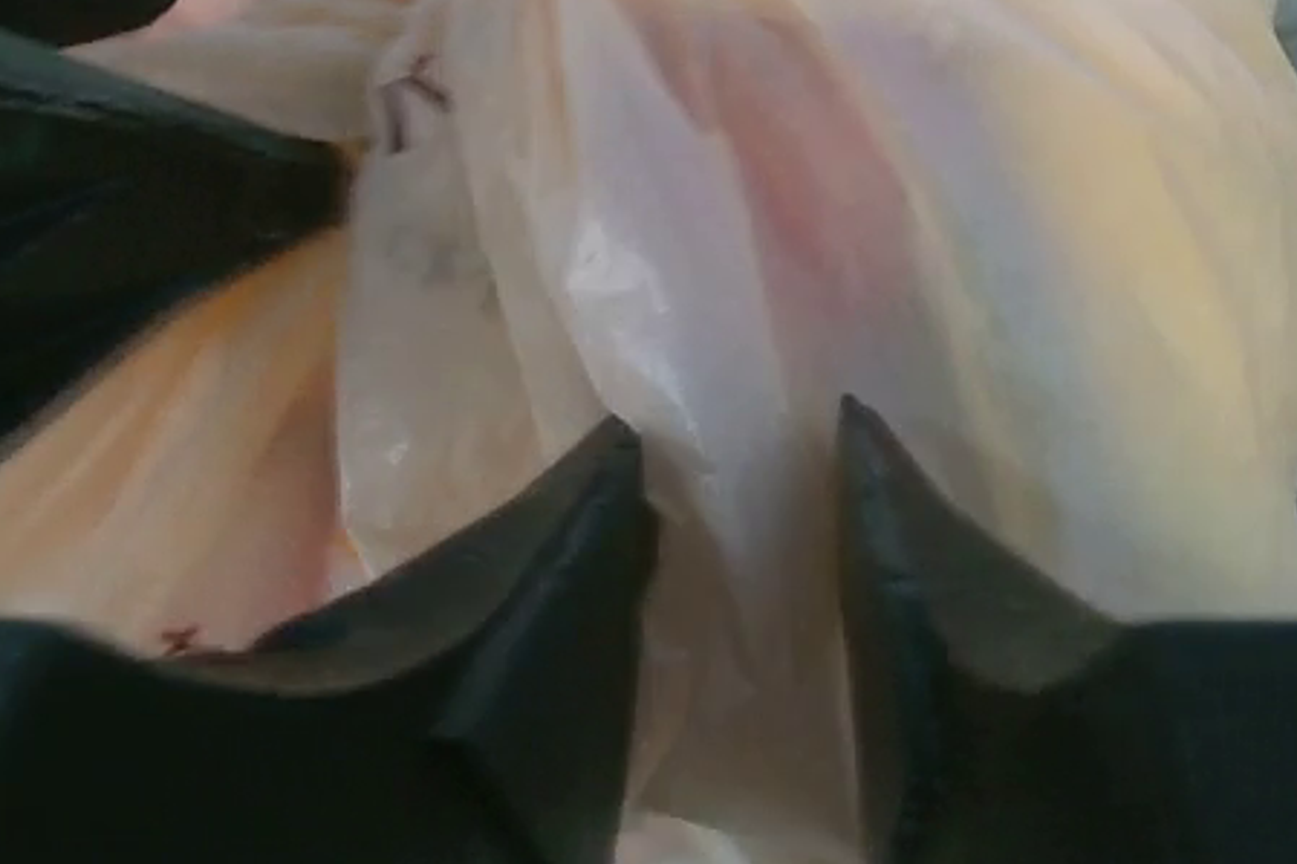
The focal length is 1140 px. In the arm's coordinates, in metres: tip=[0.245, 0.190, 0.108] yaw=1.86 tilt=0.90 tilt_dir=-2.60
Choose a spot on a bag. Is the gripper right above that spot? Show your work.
Bag: pixel (784, 44)
Going straight down, the gripper lands at: (745, 433)
Error right in the image ≈ 0.005 m
Error up in the image ≈ 0.051 m
Image right, in the arm's axes = (cos(yaw), sin(yaw)) = (cos(1.86), sin(1.86)) = (-0.285, 0.958)
Image up, in the arm's axes = (-sin(yaw), cos(yaw)) = (-0.958, -0.285)
Move = error right · image right + error up · image up = 0.005 · (-0.285, 0.958) + 0.051 · (-0.958, -0.285) = (-0.050, -0.010) m
Target = tip + move = (0.245, 0.190) + (-0.050, -0.010) = (0.195, 0.180) m
Distance to move = √((-0.050)² + (-0.010)²) = 0.051 m
Lined up (within 0.02 m)? 0.051 ≥ 0.02, so no
